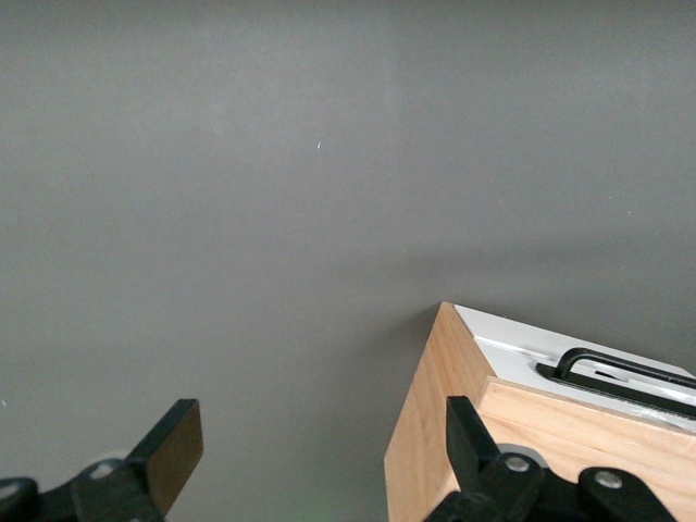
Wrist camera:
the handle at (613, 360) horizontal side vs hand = right
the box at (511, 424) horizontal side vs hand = right
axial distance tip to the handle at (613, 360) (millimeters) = 233
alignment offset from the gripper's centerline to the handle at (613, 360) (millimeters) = right 261, down 49
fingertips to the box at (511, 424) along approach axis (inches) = 7
